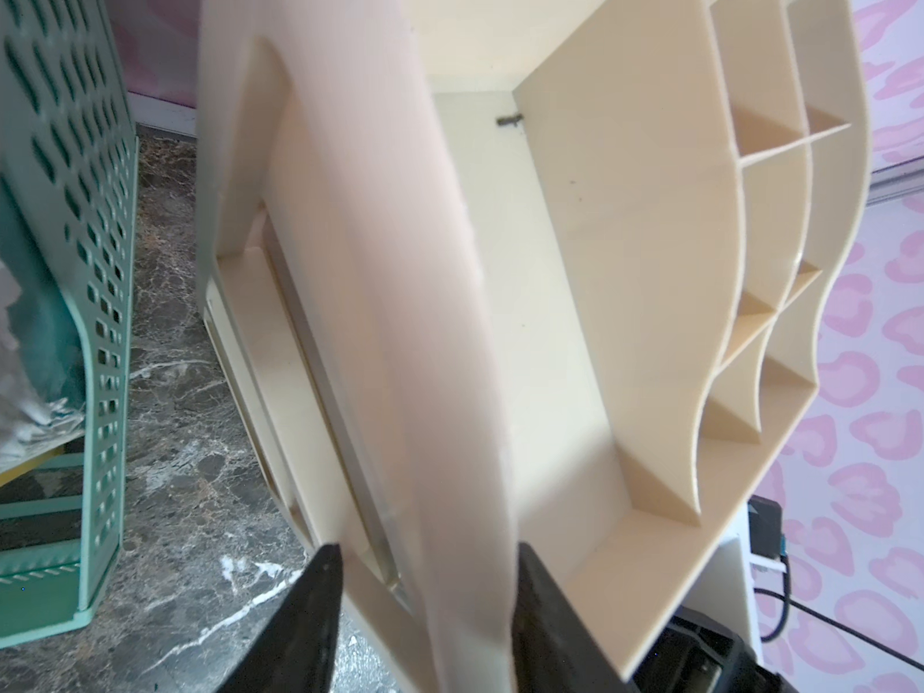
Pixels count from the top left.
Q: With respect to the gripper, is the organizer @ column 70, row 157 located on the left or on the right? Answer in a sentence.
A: To line up with the organizer @ column 70, row 157, the gripper must shift left.
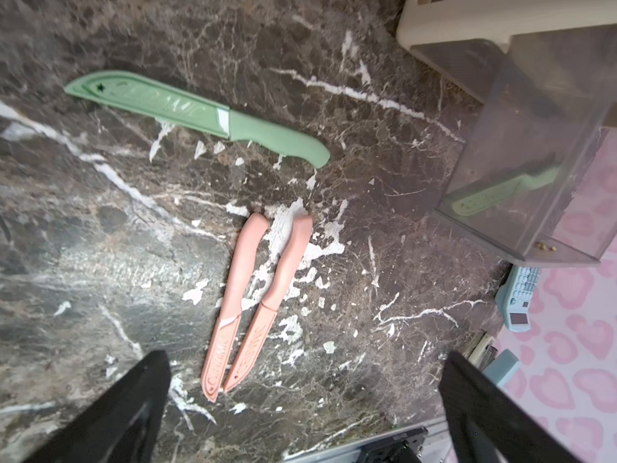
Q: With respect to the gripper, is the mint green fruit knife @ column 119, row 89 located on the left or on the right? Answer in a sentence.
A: To line up with the mint green fruit knife @ column 119, row 89, the gripper must shift left.
